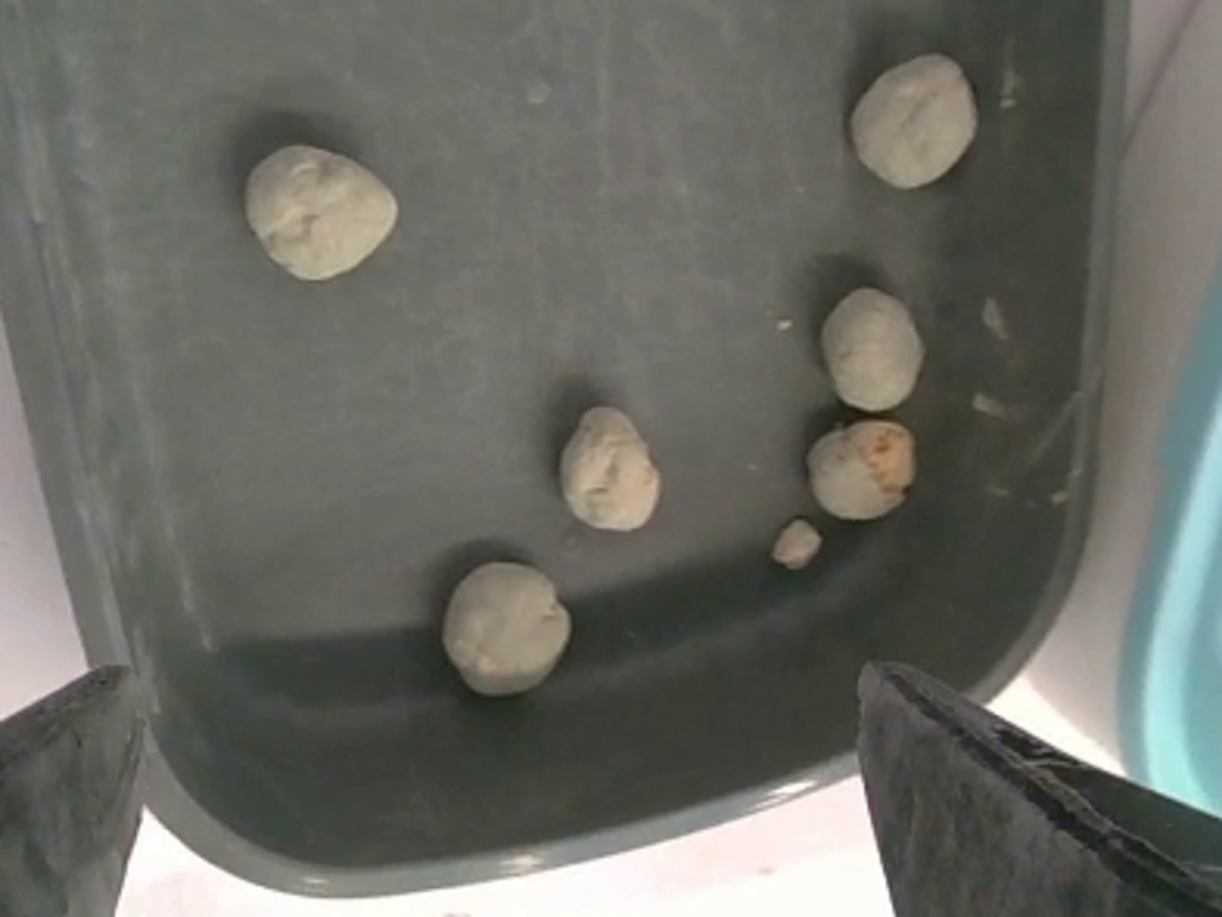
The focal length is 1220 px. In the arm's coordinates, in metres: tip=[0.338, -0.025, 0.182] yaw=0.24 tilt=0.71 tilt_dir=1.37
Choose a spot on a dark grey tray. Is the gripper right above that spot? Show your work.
Dark grey tray: at (592, 20)
Going straight down, the gripper lands at: (273, 464)
Error right in the picture ≈ 0.085 m
Error up in the picture ≈ 0.107 m
Picture right, in the arm's axes = (cos(yaw), sin(yaw)) = (cos(0.24), sin(0.24)) = (0.971, 0.238)
Picture up, in the arm's axes = (-sin(yaw), cos(yaw)) = (-0.238, 0.971)
Move = error right * picture right + error up * picture up = 0.085 * (0.971, 0.238) + 0.107 * (-0.238, 0.971) = (0.057, 0.124) m
New position = tip + move = (0.338, -0.025) + (0.057, 0.124) = (0.395, 0.099) m
Length of the move = sqrt(0.057^2 + 0.124^2) = 0.136 m
Lined up (within 0.02 m)? 0.136 >= 0.02, so no
